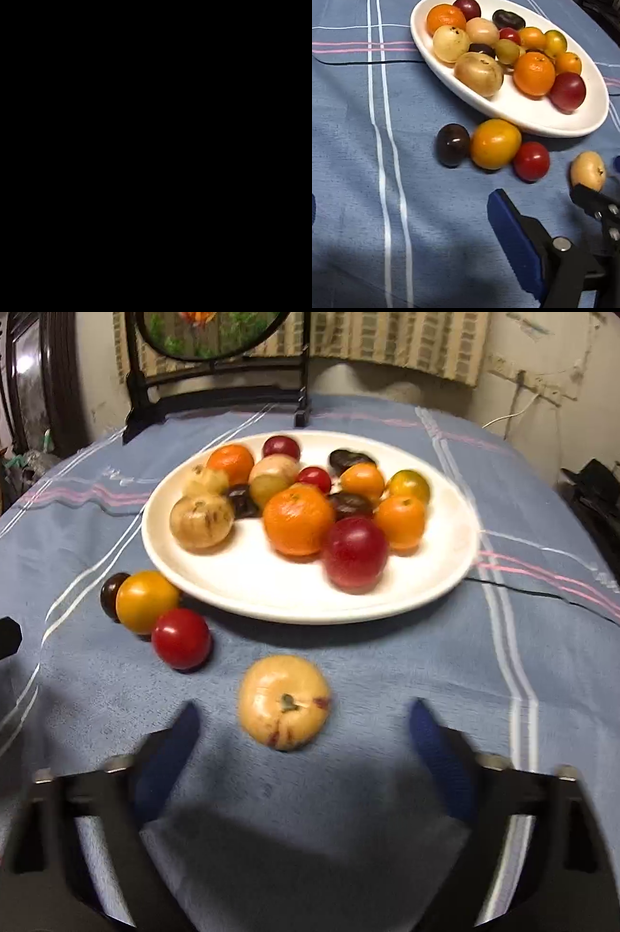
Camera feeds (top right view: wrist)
### which is nearer, pixel [359, 172] or the red fruit at [531, 161]
pixel [359, 172]

### closer one? the dark plum at [452, 145] / pixel [322, 213]
pixel [322, 213]

### From this vantage point, how far off is pixel [409, 290], in centimetres? Roughly is fine. Digits only.
14

### Calculate the distance from the red fruit at [531, 161] to the yellow-orange fruit at [496, 143]. Use centimetres. Roughly is fine. Digits only.
3

